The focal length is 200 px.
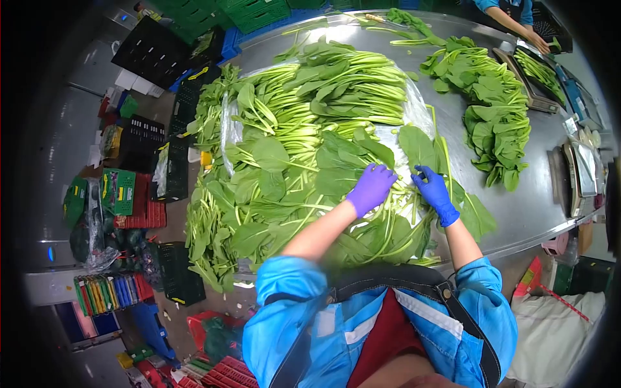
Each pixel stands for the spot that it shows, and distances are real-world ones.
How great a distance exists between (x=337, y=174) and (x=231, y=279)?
2.390 feet

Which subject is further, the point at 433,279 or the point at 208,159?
the point at 208,159

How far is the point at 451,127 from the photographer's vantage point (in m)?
0.495

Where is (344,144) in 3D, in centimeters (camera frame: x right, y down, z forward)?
(7.0, -17.0, 52.4)

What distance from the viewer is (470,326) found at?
0.167 m

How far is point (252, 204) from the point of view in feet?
1.881

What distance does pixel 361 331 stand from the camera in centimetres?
18.8

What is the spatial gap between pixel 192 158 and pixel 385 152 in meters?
1.486

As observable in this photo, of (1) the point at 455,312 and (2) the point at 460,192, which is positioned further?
(2) the point at 460,192

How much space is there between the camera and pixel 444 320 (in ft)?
0.539

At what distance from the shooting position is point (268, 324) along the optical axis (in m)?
0.209

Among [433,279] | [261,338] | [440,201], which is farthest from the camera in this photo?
[440,201]

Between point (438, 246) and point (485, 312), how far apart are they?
35.3 cm

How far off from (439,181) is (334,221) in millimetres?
266

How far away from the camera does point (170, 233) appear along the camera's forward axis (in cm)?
194.1

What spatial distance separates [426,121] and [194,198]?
3.350ft

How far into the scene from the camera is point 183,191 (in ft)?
5.189

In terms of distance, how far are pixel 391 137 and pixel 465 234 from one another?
13.74 inches

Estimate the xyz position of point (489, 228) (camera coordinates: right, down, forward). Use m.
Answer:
(0.515, 0.064, 0.438)

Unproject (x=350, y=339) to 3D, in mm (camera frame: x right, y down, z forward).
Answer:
(34, 142, 178)

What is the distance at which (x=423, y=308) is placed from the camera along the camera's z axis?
0.190 m

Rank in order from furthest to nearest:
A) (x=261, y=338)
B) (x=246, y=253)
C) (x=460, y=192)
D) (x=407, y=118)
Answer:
1. (x=246, y=253)
2. (x=407, y=118)
3. (x=460, y=192)
4. (x=261, y=338)
